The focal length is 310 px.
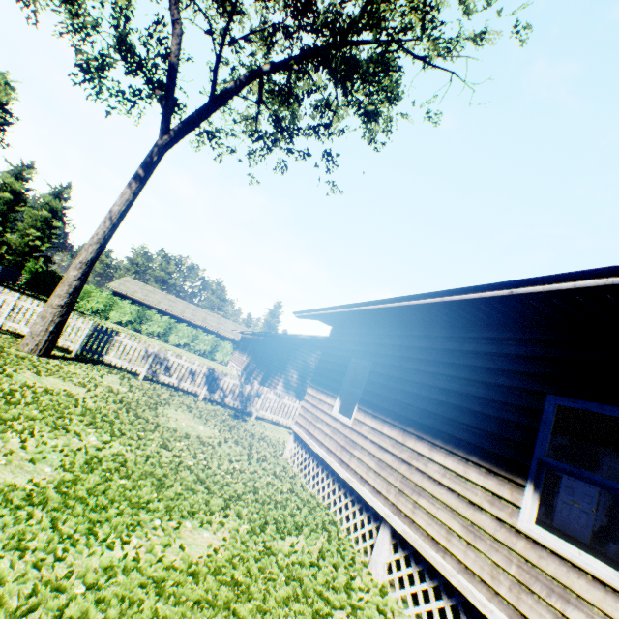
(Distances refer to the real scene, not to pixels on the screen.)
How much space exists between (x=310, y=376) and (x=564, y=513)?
1247 centimetres

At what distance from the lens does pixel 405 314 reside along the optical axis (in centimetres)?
621

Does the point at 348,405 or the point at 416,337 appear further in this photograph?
the point at 348,405

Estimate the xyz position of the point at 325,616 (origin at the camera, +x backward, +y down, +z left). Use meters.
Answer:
(-3.67, 3.64, -0.19)

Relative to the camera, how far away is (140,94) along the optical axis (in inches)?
496

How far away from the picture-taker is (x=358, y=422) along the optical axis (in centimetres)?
708

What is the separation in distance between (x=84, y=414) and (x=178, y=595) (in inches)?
197

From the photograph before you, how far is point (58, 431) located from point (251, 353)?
903 inches

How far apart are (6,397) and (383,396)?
24.5ft

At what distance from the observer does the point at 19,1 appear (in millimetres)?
10102

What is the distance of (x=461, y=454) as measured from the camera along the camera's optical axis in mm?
4574

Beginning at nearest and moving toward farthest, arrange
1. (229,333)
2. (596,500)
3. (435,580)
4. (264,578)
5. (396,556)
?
(264,578)
(435,580)
(396,556)
(596,500)
(229,333)

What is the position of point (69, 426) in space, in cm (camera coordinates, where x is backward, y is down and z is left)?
(-593, 223, 461)

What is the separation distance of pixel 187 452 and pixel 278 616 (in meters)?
4.39

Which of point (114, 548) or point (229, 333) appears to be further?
point (229, 333)

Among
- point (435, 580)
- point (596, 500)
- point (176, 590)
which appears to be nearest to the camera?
point (176, 590)

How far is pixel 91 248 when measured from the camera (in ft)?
34.1

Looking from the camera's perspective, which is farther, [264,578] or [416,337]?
[416,337]

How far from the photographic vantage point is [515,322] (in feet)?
14.9

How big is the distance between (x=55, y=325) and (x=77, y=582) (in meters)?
9.52

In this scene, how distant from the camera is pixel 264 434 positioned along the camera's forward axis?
11.7m

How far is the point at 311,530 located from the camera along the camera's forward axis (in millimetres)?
5562

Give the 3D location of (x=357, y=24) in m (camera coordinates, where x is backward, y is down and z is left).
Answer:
(-11.83, -10.89, -1.83)
